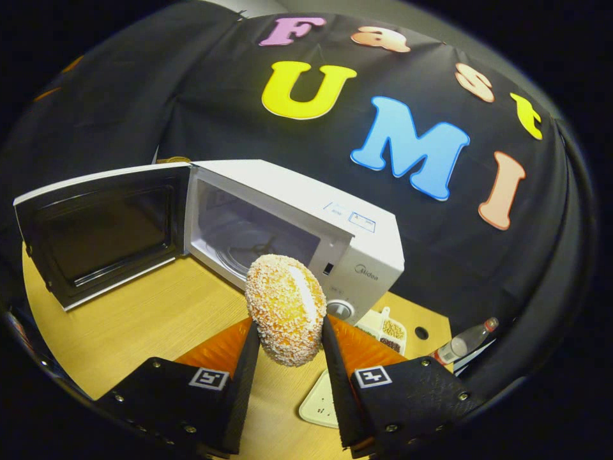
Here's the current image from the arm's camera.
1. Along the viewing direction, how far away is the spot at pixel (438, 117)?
461 mm
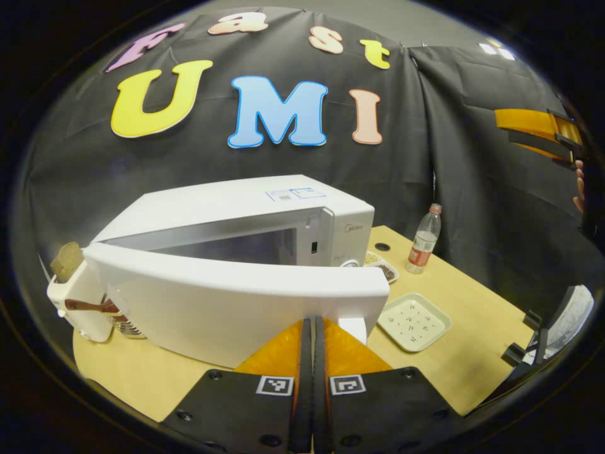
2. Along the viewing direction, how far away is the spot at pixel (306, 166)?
707 mm
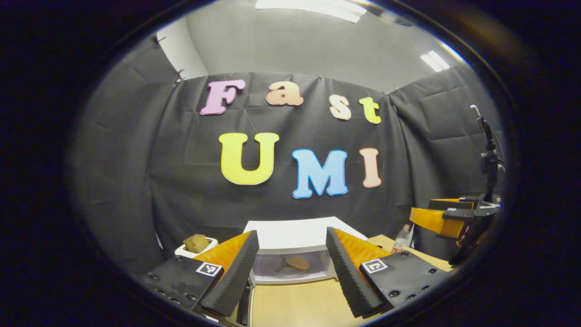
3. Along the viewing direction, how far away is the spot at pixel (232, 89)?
855 mm
